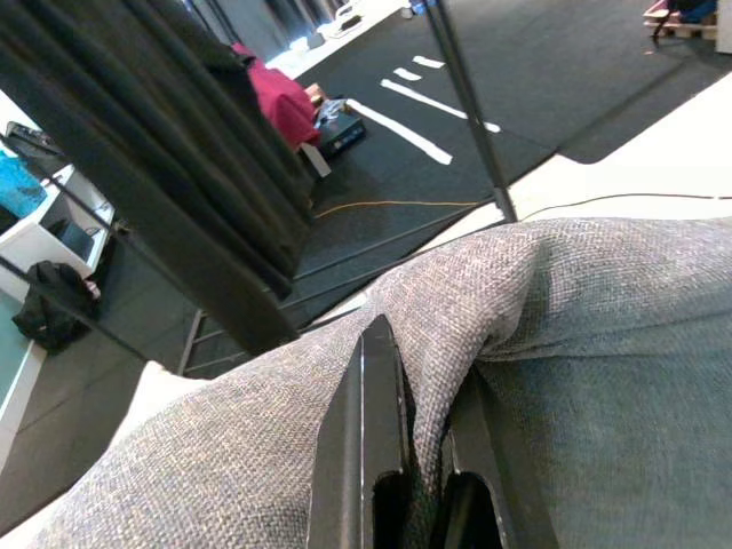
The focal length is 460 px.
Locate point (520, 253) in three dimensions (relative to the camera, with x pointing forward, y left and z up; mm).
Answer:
(87, -29, 3)

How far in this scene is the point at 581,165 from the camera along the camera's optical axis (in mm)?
1285

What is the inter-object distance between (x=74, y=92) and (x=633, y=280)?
0.61 meters

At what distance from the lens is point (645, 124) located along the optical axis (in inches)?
50.45

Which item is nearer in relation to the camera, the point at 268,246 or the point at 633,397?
the point at 633,397

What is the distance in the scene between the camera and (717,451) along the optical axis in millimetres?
102

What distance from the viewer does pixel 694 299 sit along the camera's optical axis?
0.314ft

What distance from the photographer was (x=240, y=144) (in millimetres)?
808

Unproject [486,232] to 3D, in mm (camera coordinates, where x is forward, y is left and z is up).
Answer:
(98, -26, 8)

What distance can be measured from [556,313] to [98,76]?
2.130ft

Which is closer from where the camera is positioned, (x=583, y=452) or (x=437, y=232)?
(x=583, y=452)

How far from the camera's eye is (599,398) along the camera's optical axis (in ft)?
0.33

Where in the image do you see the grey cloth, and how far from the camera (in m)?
(548,343), 0.095 m

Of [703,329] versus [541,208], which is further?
[541,208]

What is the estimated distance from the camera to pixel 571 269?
3.62 inches

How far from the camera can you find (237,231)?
73.5 cm

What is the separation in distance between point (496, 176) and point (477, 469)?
1.14 m
